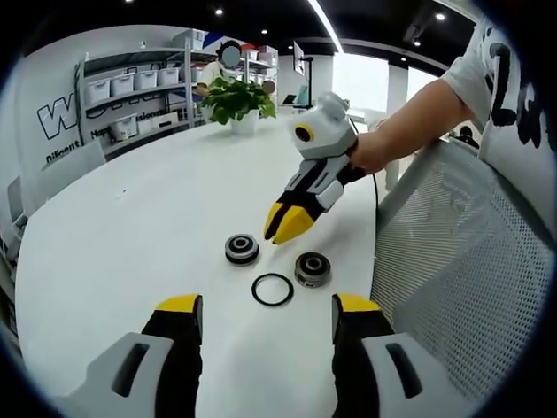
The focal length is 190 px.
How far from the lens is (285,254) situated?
244mm

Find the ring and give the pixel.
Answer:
(272, 290)

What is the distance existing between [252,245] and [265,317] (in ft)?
0.297

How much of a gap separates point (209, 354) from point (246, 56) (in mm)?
4010

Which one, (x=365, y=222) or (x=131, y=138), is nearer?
(x=365, y=222)

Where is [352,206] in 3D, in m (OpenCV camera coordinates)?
(0.144, -0.005, 0.344)

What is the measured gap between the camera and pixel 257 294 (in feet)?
0.632

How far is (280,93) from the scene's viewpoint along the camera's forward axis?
4653mm

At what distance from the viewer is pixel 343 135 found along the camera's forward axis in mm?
202

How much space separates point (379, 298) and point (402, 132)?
0.253 metres

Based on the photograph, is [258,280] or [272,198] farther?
[272,198]

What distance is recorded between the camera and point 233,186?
0.400 metres

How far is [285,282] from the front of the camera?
0.208 meters

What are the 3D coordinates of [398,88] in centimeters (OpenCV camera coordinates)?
(322.7, -326.4, 349.5)

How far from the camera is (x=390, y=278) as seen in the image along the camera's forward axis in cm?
23.2

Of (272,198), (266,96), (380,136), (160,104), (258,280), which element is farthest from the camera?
(160,104)

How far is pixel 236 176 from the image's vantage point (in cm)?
44.4

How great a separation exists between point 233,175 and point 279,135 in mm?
473
